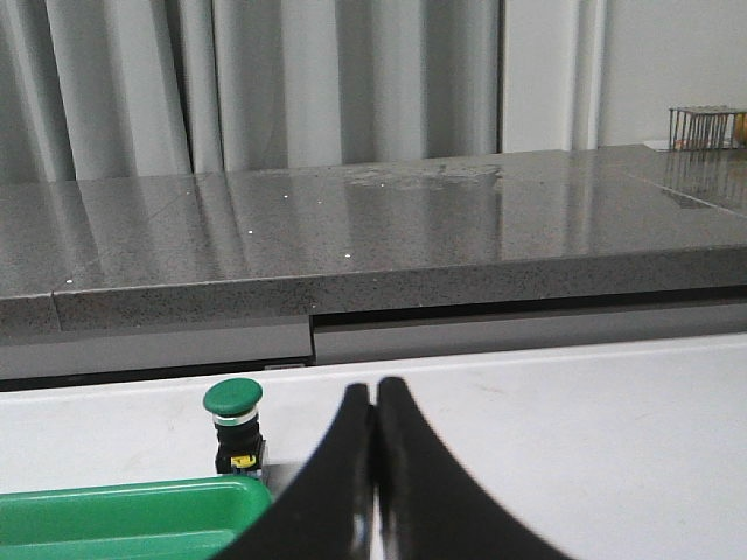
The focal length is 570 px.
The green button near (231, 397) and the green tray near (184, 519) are 8.1 centimeters apart.
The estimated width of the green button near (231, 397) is 3.7 centimeters.
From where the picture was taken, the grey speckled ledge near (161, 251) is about 62.8 centimeters away.
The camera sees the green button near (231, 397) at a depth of 38.0 centimeters.
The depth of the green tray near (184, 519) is 37.2 centimeters.
